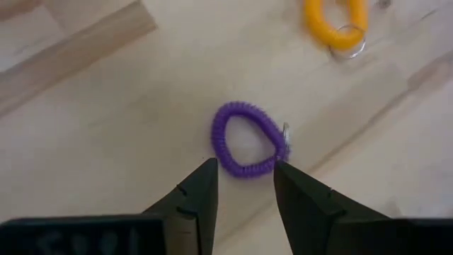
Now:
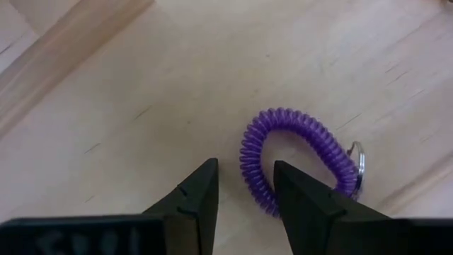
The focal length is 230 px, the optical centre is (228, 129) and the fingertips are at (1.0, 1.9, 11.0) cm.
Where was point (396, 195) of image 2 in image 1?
[320, 164]
